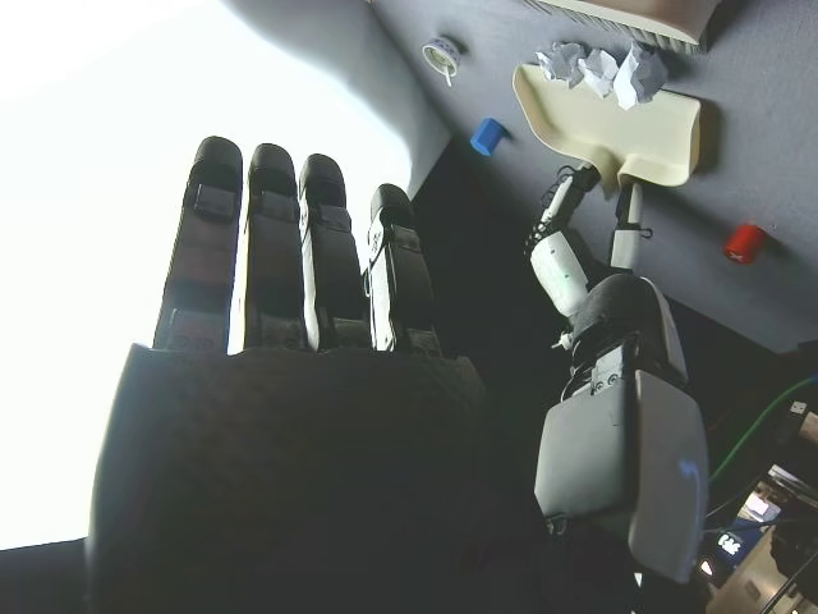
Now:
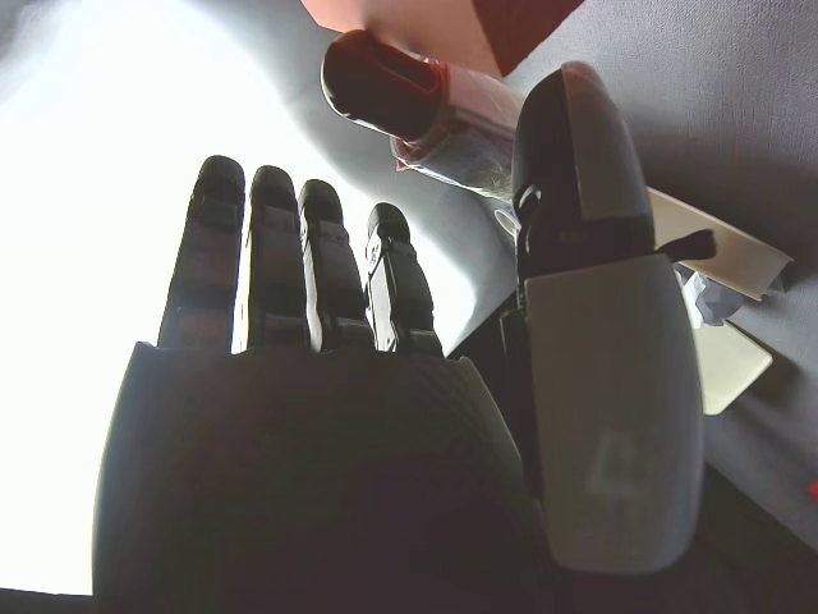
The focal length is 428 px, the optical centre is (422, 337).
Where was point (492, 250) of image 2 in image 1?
[419, 102]
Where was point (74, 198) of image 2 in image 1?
out of view
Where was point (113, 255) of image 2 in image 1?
[20, 164]
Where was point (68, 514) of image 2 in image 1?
[64, 461]
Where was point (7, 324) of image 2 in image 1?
out of view
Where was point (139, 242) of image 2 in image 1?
[47, 143]
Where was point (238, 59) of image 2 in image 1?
out of view
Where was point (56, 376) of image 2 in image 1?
[2, 319]
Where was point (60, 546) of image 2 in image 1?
[67, 494]
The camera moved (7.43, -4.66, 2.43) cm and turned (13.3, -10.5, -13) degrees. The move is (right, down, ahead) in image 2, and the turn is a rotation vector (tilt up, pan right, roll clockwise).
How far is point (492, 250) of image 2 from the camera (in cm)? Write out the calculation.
Match in image 1: (419, 102)
Lens distortion: small
Without the rotation = (419, 102) rotated by (-13.3, 10.5, 13) degrees = (534, 227)
Disparity in x = 534 - 492 = 42 px
Pixels from centre = 534 - 422 = 112 px
Depth = (focal length × move right - pixels from centre × move ahead) / disparity = (428 × 7.43 - 112 × 2.43) / 42 = (3180.04 - 272.16) / 42 = 2907.88 / 42 = 69.2 cm
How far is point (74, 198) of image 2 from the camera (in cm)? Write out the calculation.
Match in image 1: out of view, so can't triangulate
Depth ≈ 43.3 cm
